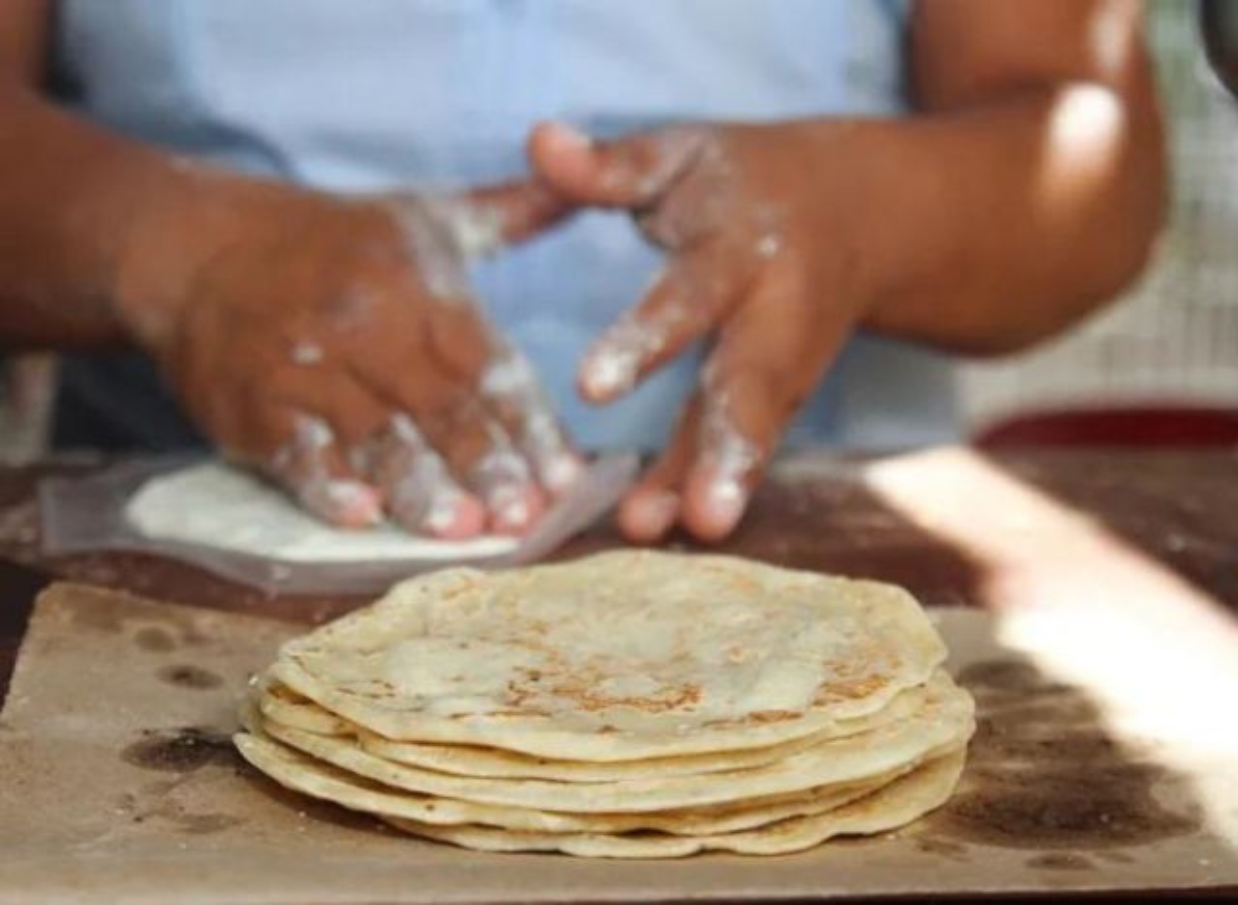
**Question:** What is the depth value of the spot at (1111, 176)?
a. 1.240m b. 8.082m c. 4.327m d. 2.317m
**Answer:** a

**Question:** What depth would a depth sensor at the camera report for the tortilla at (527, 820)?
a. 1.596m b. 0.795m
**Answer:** b

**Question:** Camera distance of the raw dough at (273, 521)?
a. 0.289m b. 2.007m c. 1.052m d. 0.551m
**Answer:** c

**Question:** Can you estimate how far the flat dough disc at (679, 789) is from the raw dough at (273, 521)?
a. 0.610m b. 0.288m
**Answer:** b

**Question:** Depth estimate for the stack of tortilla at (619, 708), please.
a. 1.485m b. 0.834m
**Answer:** b

